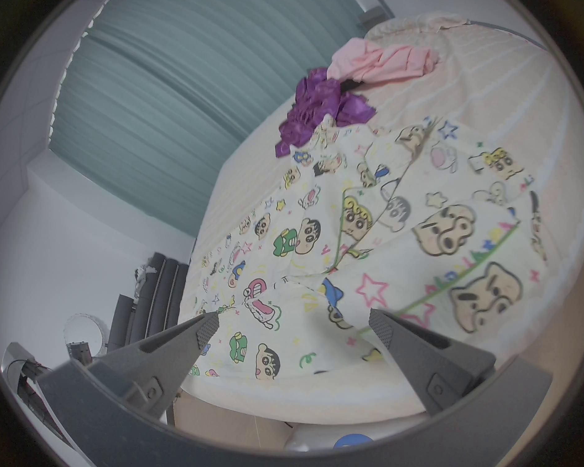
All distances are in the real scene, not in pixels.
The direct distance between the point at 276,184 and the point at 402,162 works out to 27cm.
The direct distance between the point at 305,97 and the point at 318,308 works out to 54cm.
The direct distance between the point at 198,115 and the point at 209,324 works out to 173cm.
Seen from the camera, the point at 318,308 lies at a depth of 15cm.
